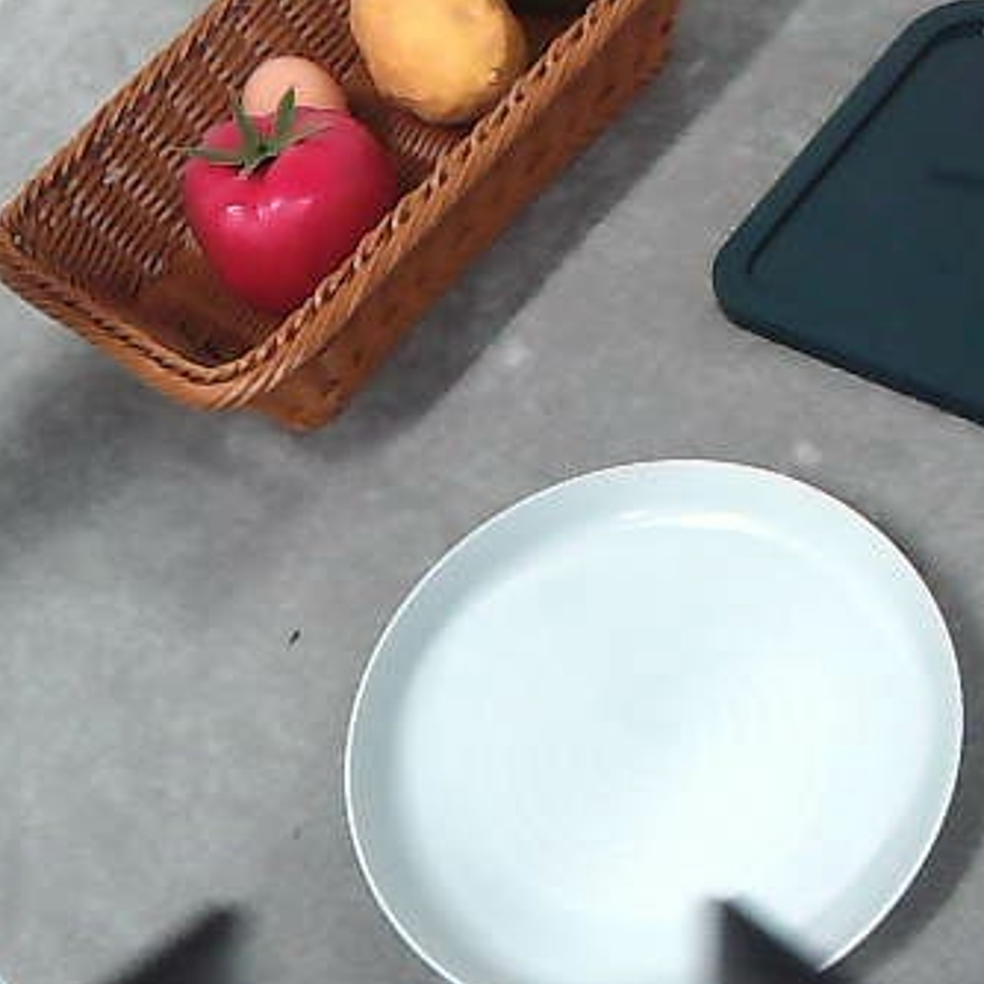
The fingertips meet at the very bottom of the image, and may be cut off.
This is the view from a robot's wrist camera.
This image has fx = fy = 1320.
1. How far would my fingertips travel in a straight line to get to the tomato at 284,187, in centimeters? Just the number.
44.0
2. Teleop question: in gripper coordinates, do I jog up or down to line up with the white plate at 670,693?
down
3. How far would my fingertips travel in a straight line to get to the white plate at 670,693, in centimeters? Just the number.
29.2
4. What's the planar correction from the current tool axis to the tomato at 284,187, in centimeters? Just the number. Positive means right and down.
-7.0, -4.4
